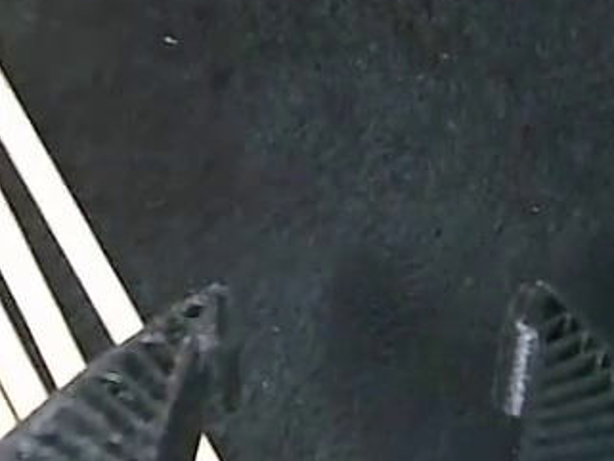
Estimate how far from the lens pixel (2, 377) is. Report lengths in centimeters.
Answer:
Around 15 centimeters
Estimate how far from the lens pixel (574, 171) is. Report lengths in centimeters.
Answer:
Around 15 centimeters
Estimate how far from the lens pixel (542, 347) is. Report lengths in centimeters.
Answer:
Around 12 centimeters
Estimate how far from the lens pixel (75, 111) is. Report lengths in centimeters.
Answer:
Around 15 centimeters
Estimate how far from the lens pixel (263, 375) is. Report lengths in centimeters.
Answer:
Around 15 centimeters
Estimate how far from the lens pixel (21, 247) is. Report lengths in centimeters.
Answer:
Around 15 centimeters
